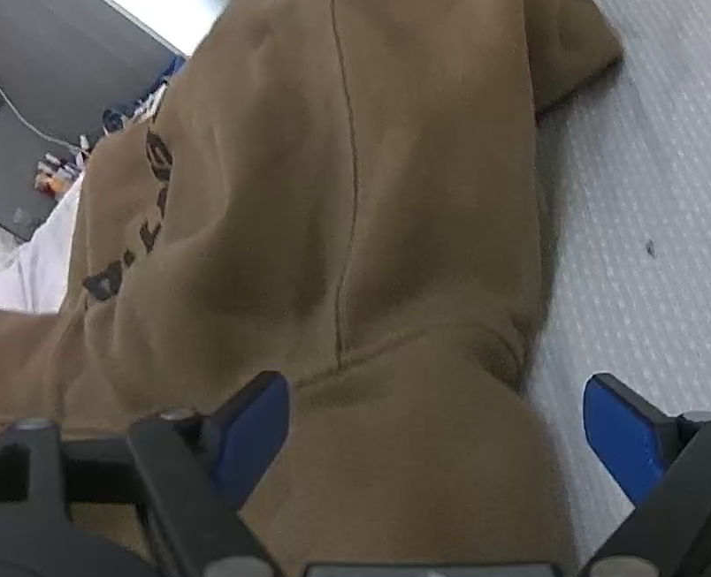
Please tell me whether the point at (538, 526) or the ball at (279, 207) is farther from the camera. I can't see the ball here.
Estimate the camera's range to the point at (472, 341). (in meters) Approximately 0.240 metres.
I'm trying to tell which is farther from the camera, the point at (395, 418) or the hoodie at (335, 178). The hoodie at (335, 178).
How much distance separates the camera from the point at (666, 142), in meters? Approximately 0.254 metres.
